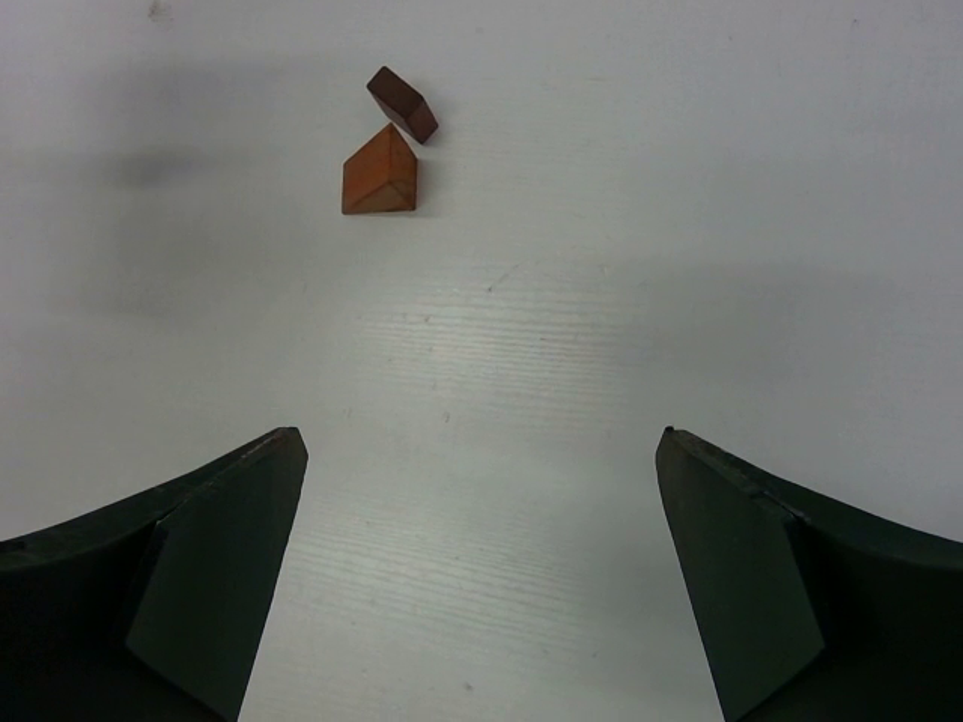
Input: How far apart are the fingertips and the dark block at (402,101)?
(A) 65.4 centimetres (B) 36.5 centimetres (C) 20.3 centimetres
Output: C
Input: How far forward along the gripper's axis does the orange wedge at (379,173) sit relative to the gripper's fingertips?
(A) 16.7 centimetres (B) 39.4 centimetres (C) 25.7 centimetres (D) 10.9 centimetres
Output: A
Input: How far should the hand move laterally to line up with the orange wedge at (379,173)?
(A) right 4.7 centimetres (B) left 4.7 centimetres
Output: B
